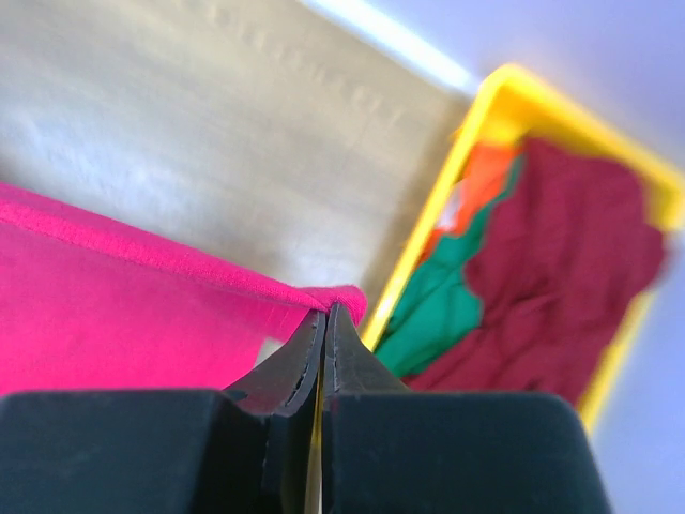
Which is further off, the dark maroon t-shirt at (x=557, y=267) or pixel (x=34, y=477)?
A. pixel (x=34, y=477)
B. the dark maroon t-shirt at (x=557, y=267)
B. the dark maroon t-shirt at (x=557, y=267)
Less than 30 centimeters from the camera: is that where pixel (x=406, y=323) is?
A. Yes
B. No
B. No
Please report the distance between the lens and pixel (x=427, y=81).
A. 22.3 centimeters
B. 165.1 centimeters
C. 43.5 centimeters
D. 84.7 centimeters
C. 43.5 centimeters
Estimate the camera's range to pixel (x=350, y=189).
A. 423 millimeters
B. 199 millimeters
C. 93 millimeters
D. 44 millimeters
A. 423 millimeters
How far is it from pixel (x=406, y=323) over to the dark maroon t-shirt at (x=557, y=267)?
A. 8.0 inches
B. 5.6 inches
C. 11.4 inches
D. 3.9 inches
B. 5.6 inches
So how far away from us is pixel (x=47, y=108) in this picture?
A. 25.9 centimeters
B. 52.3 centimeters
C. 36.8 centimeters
C. 36.8 centimeters
